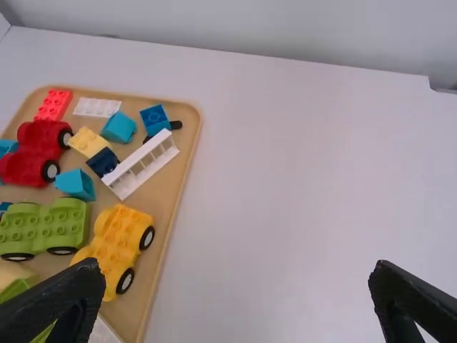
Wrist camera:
Turn this picture upside down. Is the green car at (x=45, y=226) then on the right or left of the blue brick at (x=155, y=118)?
Right
Should a hand pushing the green car at (x=45, y=226) toward the gripper rest on its right side, camera's view?
No
